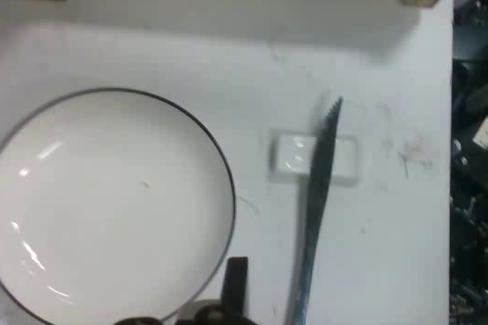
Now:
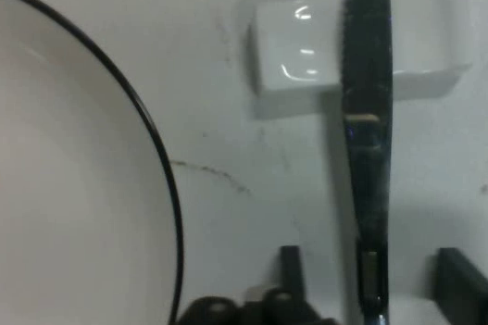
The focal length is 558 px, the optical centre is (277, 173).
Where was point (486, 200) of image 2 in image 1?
[362, 236]
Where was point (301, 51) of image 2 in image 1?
[295, 157]
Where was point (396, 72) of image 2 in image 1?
[333, 173]
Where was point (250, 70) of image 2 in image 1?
[270, 160]
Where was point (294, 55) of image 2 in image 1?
[292, 158]
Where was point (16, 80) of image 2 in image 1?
[168, 144]
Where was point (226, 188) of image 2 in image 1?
[250, 209]
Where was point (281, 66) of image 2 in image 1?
[286, 162]
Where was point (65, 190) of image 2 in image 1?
[180, 196]
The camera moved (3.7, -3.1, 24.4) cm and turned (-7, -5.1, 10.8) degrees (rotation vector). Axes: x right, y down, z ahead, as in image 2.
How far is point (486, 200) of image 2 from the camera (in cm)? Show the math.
Match in image 1: (362, 236)
Lens distortion: small
Corrected for the turn = (362, 236) rotated by (7, 5.1, -10.8) degrees = (417, 146)
Parallax in x = 417 − 486 = -69 px
Pixels from centre = 417 − 277 = 140 px
Depth = (focal length × move right − pixels from centre × move ahead) / parallax = (558 × 3.7 − 140 × 24.4) / (-69) = (2064.6 − 3416) / (-69) = -1351.4 / (-69) = 19.6 cm
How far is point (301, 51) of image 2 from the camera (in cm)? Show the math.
Match in image 1: (295, 157)
Lens distortion: small
Corrected for the turn = (295, 157) rotated by (7, 5.1, -10.8) degrees = (335, 80)
Parallax in x = 335 − 301 = 34 px
Pixels from centre = 335 − 277 = 58 px
Depth = (focal length × move right − pixels from centre × move ahead) / parallax = (558 × 3.7 − 58 × 24.4) / 34 = (2064.6 − 1415.2) / 34 = 649.4 / 34 = 19.1 cm
